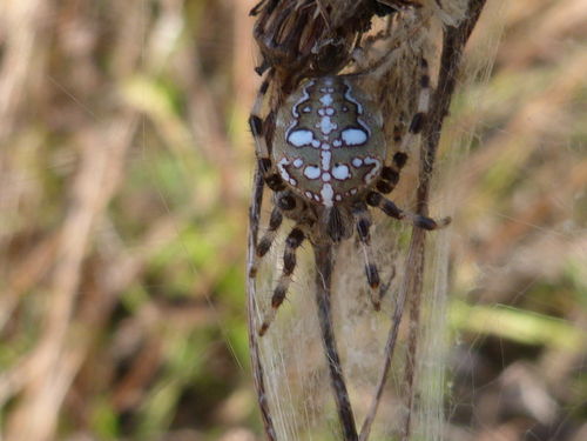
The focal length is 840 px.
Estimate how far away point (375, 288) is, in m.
0.082
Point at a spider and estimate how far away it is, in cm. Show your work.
Position in the image: (329, 171)
Edges: (263, 333), (348, 77)
Apparent size = √((348 − 263)² + (333 − 77)²) = 270 px
Physical size ≈ 2.6 cm
Distance from the camera = focal length × physical size / apparent size = 840 × 2.6 / 270 = 8.1 cm
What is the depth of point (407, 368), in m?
0.082
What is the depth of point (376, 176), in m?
0.082
